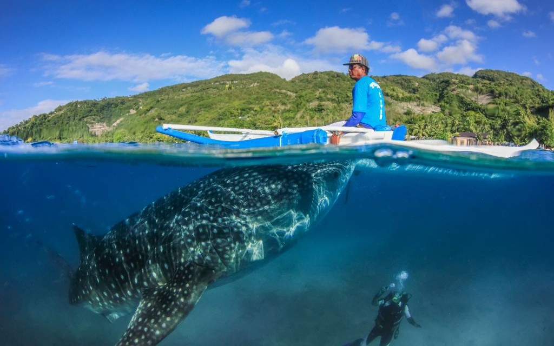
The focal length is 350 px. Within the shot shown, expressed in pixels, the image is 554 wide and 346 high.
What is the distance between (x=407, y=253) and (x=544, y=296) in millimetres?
8621

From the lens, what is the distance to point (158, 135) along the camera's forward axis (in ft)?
134

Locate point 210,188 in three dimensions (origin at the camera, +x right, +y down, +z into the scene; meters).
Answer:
(-1.05, 0.24, 5.51)

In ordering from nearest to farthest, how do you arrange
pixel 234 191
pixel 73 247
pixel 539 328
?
pixel 234 191 < pixel 539 328 < pixel 73 247

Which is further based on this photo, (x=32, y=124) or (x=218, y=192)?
(x=32, y=124)

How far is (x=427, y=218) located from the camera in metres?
19.2

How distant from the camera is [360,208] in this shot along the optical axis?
53.4 feet

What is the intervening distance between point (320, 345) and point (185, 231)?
5228 mm

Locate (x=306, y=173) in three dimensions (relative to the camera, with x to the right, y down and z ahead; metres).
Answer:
(0.49, 0.00, 5.82)

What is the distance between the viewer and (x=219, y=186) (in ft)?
18.0

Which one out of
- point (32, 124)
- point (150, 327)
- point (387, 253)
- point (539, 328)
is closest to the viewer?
point (150, 327)

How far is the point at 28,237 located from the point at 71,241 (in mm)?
3043

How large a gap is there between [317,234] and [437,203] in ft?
27.0

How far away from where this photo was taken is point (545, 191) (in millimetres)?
14641

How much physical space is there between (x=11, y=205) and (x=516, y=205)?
24044 millimetres

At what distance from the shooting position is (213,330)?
887 cm

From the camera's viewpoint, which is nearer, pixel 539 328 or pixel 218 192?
pixel 218 192

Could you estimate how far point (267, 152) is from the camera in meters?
8.46

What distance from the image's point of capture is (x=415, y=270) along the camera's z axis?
17531 millimetres

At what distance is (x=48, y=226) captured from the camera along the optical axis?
16.1 meters

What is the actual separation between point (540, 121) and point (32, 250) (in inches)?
2173

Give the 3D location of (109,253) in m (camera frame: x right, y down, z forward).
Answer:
(-2.70, 1.29, 5.65)

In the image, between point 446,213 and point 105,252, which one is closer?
point 105,252
